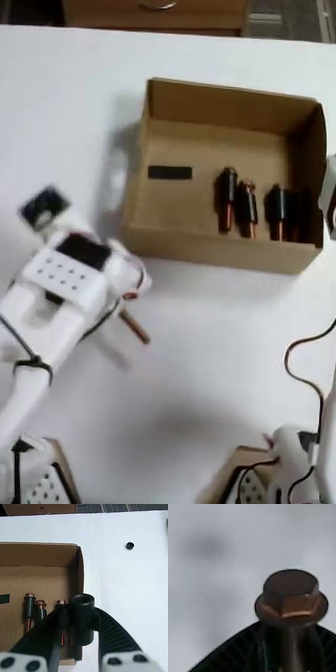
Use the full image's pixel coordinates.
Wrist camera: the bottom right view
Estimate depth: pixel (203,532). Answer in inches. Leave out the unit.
5.6
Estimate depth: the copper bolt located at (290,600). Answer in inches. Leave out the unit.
4.4
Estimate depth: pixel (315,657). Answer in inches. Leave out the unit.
4.5
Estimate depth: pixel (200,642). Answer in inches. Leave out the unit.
6.3
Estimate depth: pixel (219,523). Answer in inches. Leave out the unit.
5.6
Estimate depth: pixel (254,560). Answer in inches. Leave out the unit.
5.8
